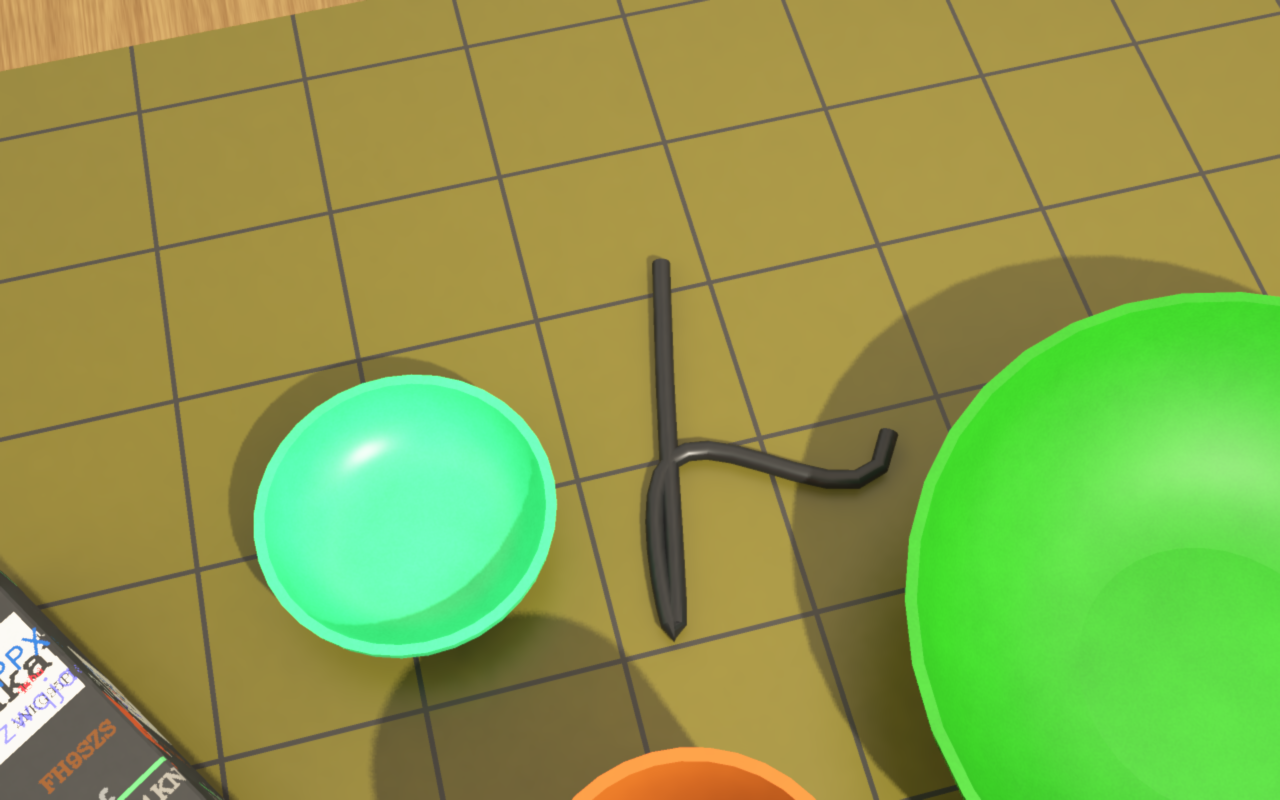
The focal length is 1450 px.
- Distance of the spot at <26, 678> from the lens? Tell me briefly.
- Looks like 0.349 metres.
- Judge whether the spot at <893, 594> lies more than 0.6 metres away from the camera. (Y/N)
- N
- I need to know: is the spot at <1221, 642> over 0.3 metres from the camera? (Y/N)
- Y
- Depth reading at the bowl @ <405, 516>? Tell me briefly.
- Its depth is about 0.435 metres.
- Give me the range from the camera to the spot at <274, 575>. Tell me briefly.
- About 0.405 metres from the camera.
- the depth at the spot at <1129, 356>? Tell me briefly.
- Close to 0.420 metres.
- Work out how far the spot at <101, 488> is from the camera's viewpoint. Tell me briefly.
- Its depth is about 0.444 metres.
